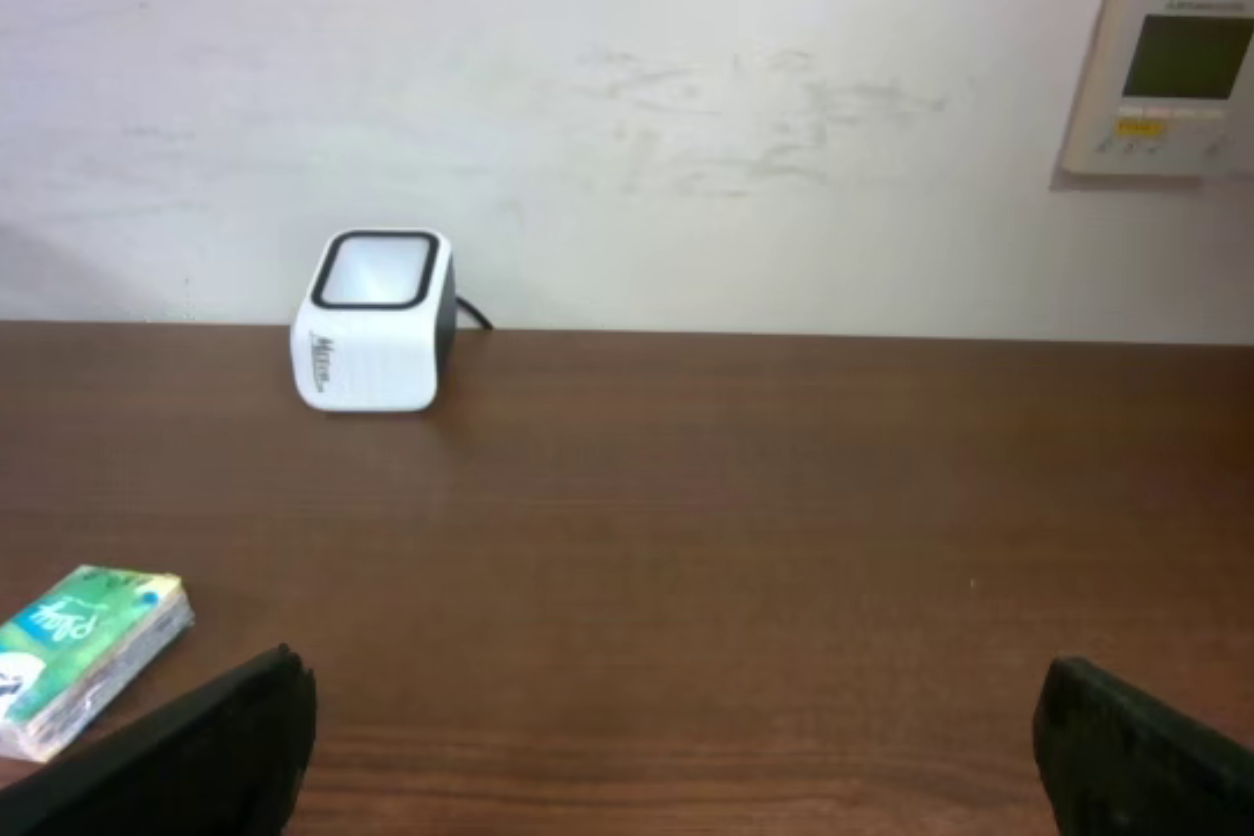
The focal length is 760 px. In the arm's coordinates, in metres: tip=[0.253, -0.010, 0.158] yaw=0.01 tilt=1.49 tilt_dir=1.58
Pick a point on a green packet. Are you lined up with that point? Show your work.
Green packet: pixel (24, 688)
Spot straight below the gripper: below the picture
Error right in the picture ≈ -0.223 m
Error up in the picture ≈ 0.113 m
Picture right, in the arm's axes = (cos(yaw), sin(yaw)) = (cos(0.01), sin(0.01)) = (1.000, 0.010)
Picture up, in the arm's axes = (-sin(yaw), cos(yaw)) = (-0.010, 1.000)
Move = error right × picture right + error up × picture up = -0.223 × (1.000, 0.010) + 0.113 × (-0.010, 1.000) = (-0.224, 0.111) m
Target = tip + move = (0.253, -0.010) + (-0.224, 0.111) = (0.029, 0.101) m
Distance to move = √((-0.224)² + 0.111²) = 0.250 m
Lined up (within 0.02 m)? 0.250 ≥ 0.02, so no
